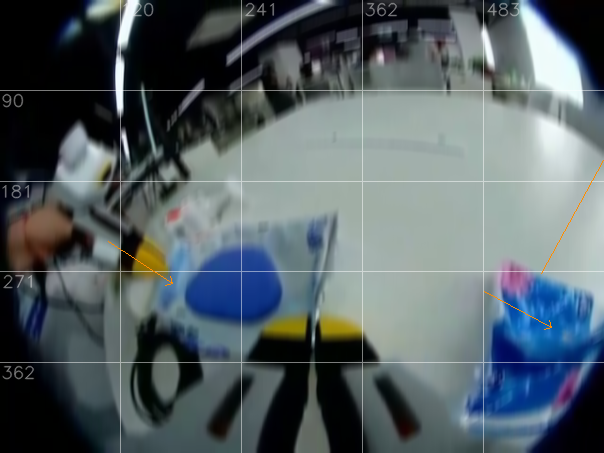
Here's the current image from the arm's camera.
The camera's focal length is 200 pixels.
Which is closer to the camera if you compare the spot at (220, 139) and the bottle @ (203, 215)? the bottle @ (203, 215)
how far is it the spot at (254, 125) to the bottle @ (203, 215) approx. 5.031 m
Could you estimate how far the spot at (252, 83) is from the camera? approx. 4.297 m
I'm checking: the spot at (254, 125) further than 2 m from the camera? yes
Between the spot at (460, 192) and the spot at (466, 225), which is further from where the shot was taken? the spot at (460, 192)
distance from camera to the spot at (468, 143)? approx. 0.211 m
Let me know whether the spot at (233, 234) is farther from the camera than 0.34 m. no
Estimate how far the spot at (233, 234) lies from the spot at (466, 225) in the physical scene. approx. 0.228 m
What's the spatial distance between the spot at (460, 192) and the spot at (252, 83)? approx. 6.097 m
